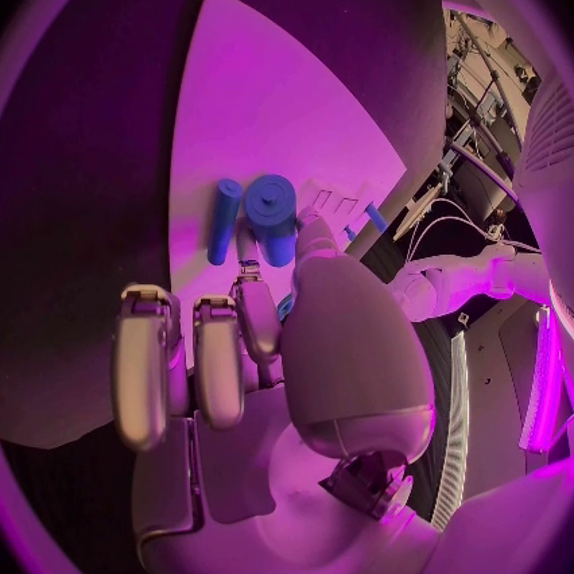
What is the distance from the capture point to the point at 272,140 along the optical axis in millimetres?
98

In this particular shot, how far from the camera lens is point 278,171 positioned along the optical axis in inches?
4.72

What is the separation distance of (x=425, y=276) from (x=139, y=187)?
471 mm

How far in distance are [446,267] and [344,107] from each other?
38.5 centimetres

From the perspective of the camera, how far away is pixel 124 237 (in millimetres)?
78

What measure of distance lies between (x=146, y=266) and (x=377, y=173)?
285 mm

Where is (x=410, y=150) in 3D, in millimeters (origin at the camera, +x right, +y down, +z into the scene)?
(220, -193, 242)

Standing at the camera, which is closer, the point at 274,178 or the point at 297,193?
the point at 274,178

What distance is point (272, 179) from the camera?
4.46 inches

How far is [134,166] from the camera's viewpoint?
0.06 metres

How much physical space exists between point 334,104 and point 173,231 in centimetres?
13.0

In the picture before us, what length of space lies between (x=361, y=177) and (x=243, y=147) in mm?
172

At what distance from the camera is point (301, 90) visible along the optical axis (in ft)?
0.27

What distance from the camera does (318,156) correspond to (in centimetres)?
13.3

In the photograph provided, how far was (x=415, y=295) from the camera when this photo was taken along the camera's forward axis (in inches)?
12.96

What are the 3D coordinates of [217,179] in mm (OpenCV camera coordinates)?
(-41, -50, 95)

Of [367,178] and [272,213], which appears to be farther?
[367,178]

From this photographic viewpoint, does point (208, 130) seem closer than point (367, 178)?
Yes

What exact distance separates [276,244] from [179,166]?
0.08 m

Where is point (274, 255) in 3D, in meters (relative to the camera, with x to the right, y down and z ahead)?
(-0.010, -0.020, 0.139)

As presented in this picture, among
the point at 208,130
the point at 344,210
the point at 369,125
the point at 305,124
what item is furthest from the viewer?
the point at 344,210

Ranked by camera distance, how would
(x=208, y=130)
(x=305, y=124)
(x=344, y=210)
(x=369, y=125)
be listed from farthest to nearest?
(x=344, y=210), (x=369, y=125), (x=305, y=124), (x=208, y=130)

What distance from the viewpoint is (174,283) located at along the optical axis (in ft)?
0.43
